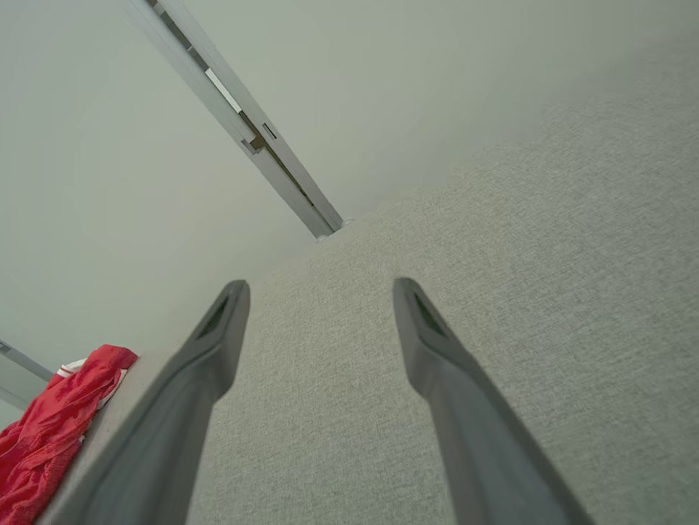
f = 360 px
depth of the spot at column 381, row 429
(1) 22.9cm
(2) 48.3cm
(1) 22.9cm
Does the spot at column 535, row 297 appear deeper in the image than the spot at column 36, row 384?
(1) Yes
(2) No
(2) No
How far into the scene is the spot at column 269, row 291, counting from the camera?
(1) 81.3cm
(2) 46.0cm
(2) 46.0cm
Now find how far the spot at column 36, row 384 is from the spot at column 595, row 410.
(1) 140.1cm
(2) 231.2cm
(1) 140.1cm
